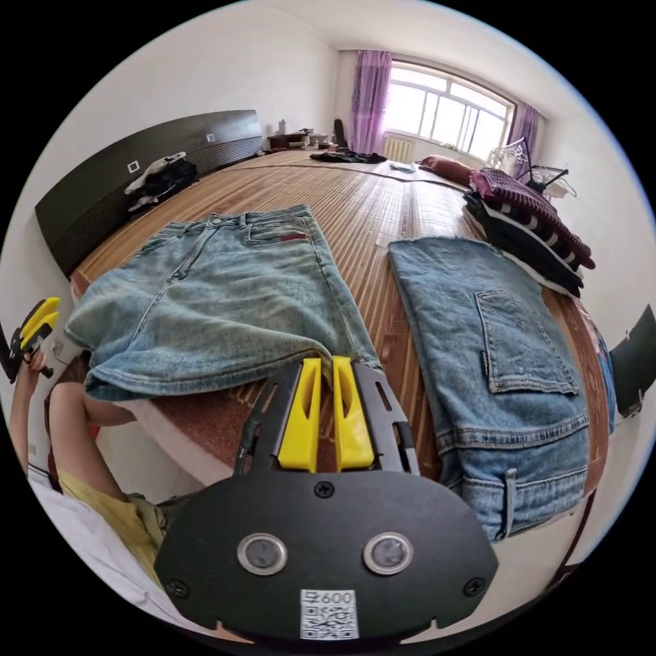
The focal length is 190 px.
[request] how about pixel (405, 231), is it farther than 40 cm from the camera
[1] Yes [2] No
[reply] [1]
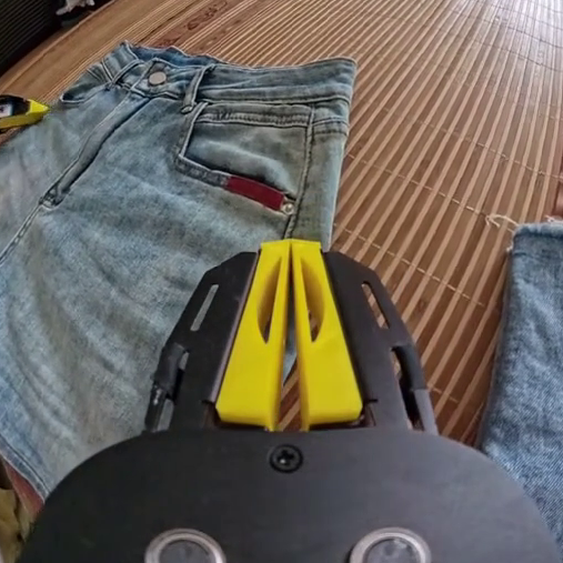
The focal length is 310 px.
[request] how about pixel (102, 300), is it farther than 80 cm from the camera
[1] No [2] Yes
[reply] [1]
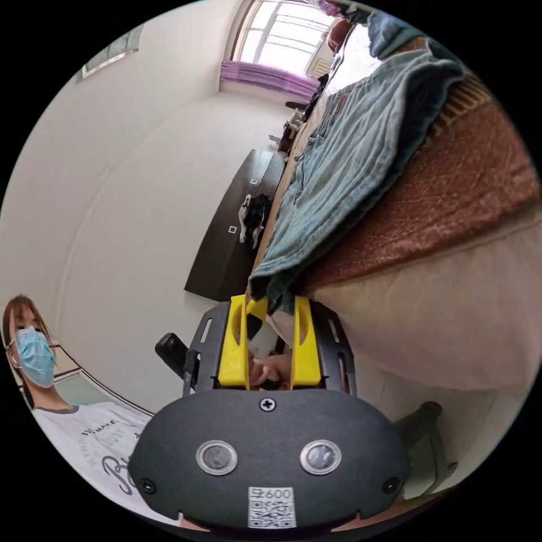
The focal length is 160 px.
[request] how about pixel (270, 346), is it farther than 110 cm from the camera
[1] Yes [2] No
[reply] [1]
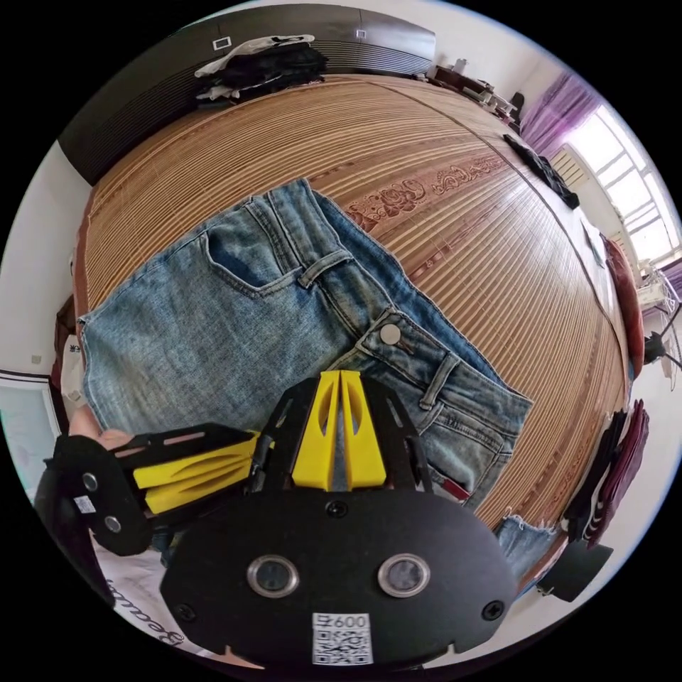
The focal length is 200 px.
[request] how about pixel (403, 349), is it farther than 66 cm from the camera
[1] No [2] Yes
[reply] [1]
